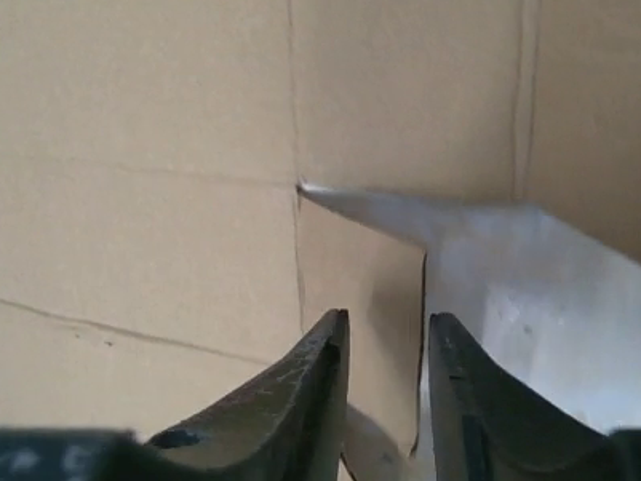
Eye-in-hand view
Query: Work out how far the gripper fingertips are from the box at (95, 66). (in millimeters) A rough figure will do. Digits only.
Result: 125
